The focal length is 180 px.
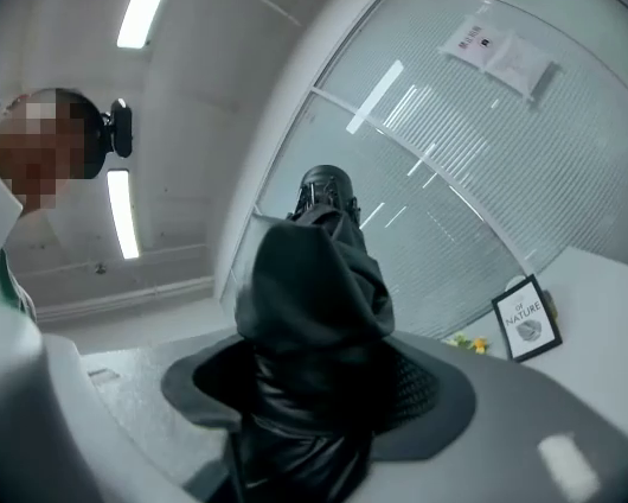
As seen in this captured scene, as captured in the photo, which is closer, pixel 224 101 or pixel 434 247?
pixel 434 247

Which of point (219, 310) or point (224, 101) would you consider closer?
point (224, 101)

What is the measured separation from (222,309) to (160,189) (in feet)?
7.284

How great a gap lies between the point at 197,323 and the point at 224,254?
54.52 inches

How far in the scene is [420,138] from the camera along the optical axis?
0.666 meters

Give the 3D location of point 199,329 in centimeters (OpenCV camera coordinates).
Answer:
(-190.4, 132.2, 259.7)

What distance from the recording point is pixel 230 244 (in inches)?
88.25

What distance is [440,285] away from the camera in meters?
0.726

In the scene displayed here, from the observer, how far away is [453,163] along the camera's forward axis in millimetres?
598

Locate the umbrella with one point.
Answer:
(312, 305)

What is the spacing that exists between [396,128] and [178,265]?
370.1 cm

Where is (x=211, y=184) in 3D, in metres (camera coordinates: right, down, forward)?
(-1.561, -0.998, 2.383)

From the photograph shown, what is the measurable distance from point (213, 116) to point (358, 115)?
76.93 inches

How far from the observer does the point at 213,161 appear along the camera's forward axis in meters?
2.154

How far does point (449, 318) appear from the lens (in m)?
0.709

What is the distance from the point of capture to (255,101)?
4.916 ft

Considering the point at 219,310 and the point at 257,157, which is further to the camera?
the point at 219,310

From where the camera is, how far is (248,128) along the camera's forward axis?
1.639 m
